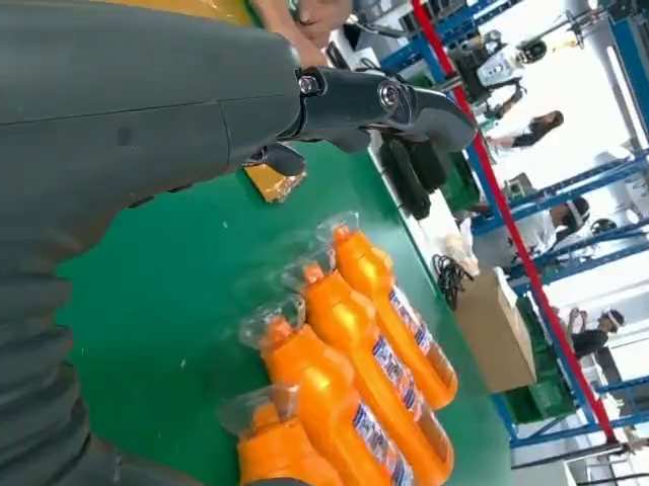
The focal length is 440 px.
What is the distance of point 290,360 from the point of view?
0.362 m

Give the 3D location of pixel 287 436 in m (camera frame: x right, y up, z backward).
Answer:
(-0.027, -0.143, -0.322)

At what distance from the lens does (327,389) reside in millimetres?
354

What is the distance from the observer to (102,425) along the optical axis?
0.273 meters

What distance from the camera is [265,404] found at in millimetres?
338

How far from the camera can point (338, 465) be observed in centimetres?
34.4

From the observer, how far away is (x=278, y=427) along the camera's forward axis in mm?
324

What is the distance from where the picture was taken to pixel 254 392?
348 millimetres

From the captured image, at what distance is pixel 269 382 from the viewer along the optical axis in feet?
1.331

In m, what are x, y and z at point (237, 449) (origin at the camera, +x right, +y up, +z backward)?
(-0.065, -0.156, -0.333)

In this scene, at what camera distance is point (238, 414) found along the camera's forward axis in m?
0.337

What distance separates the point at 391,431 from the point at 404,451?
2.8 centimetres

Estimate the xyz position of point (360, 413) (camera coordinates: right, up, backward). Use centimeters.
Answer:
(3.2, -15.0, -37.9)

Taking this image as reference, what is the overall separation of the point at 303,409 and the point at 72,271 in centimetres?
19.3
